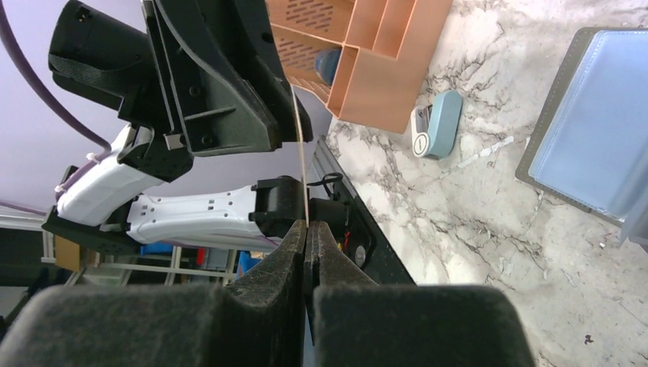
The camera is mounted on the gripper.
Which of the two, the point at (569, 194) or the point at (198, 196), is further from the camera? Reply in plain English.
=> The point at (198, 196), I'd say.
does the point at (558, 241) exceed 400 mm in distance from the camera
=> No
I'd like to know the distance between the point at (558, 241) and the point at (550, 272). Answer in mm. Reply in plain English.
=> Best guess: 21 mm.
The point at (175, 170) or the point at (550, 272), farther from camera? Reply in plain English.
=> I'd go with the point at (175, 170).
So how far away from us is the point at (484, 127) in this picture (mm)? Reply in plain English.
=> Roughly 290 mm from the viewpoint.
Distance of the point at (444, 193) from the lens (mm)? Reply in plain English.
=> Approximately 327 mm.
